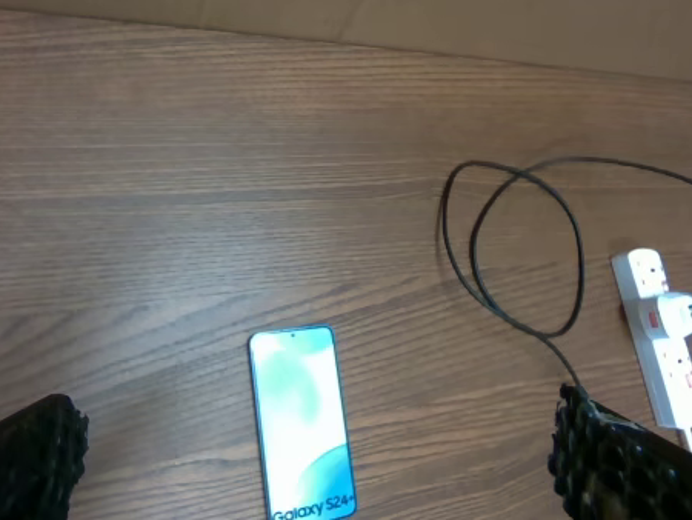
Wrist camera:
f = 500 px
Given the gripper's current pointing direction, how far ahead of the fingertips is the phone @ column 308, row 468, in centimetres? 21.6
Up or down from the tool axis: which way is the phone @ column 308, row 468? down
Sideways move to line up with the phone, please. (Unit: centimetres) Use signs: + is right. -1.3
